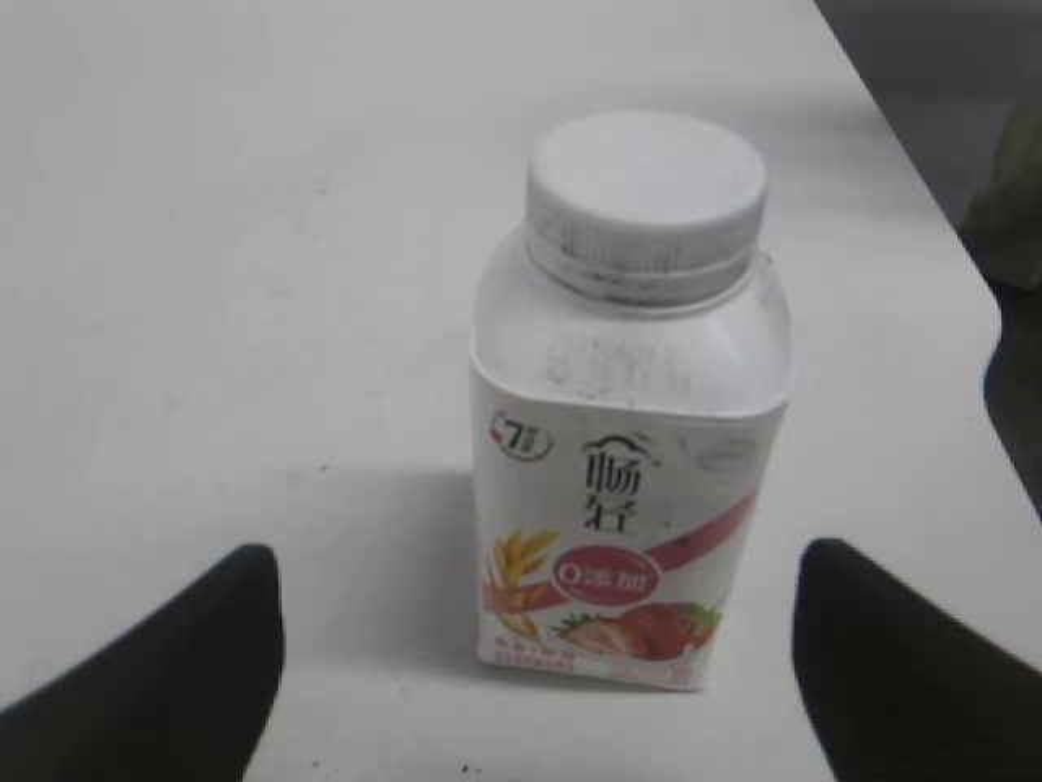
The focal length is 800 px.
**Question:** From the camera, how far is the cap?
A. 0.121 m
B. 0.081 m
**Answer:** A. 0.121 m

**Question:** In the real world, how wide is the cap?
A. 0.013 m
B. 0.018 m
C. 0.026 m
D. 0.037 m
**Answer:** D. 0.037 m

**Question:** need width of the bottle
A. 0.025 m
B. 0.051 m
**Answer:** B. 0.051 m

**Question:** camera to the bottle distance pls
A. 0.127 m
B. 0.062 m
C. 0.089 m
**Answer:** A. 0.127 m

